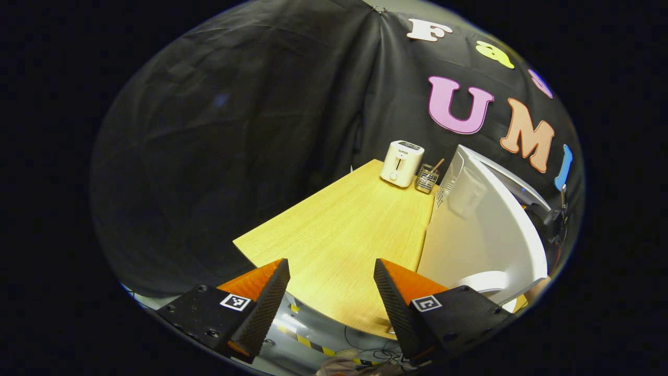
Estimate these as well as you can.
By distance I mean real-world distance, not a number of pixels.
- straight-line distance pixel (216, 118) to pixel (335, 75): 495 mm.
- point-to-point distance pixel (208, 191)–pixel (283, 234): 275 mm.
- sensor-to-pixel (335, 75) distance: 523 mm.
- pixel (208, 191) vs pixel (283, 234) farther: Pixel (208, 191).
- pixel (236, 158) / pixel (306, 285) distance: 405 mm.
